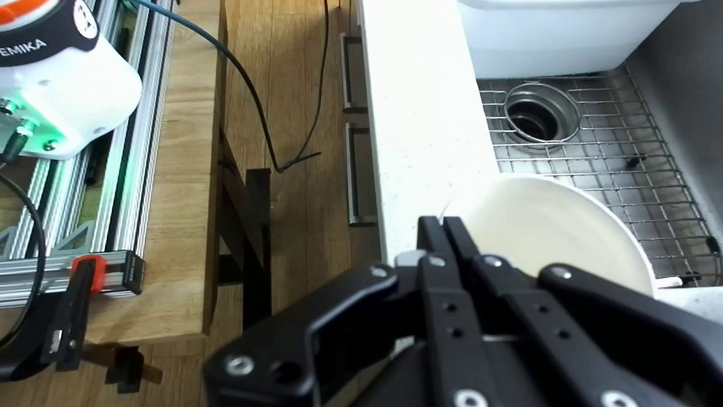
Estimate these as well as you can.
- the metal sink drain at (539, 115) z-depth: 70.1 centimetres
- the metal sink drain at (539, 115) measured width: 11.8 centimetres
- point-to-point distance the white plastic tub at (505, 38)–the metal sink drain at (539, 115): 17.6 centimetres
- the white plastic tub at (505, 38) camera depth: 58.0 centimetres
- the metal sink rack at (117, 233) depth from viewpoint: 44.5 centimetres
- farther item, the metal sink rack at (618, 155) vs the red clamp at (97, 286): the metal sink rack
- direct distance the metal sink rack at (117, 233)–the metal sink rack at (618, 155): 69.6 centimetres
